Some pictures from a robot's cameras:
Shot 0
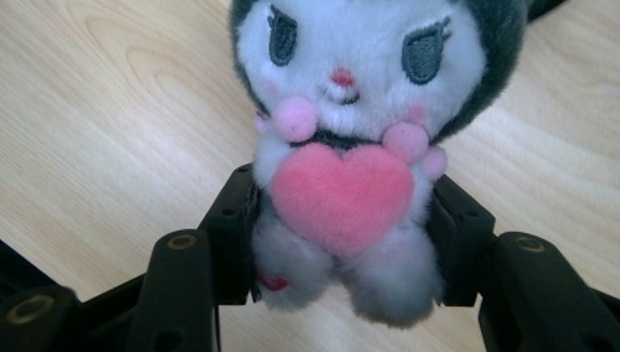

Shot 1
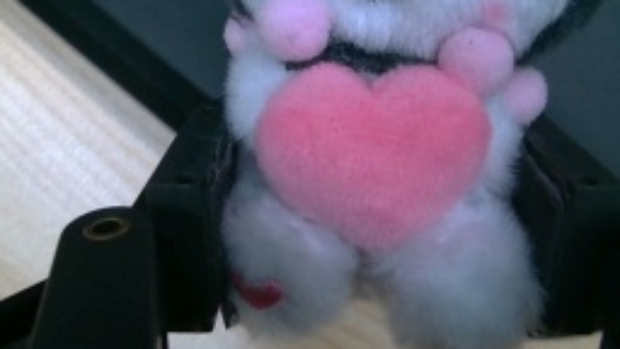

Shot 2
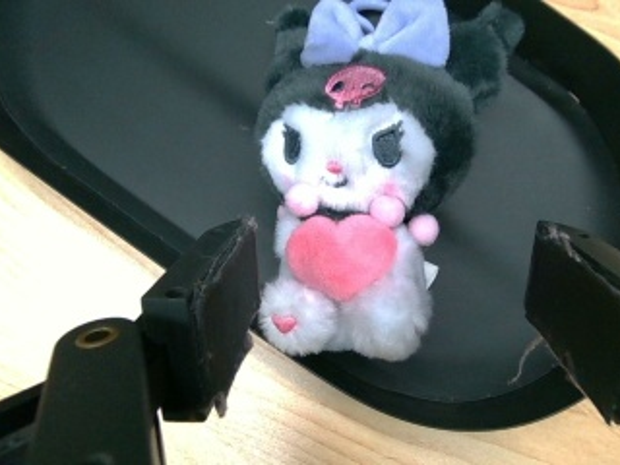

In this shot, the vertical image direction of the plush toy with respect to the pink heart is up.
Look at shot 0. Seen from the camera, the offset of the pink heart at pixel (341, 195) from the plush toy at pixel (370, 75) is 0.005 metres to the left, 0.022 metres down and 0.001 metres forward.
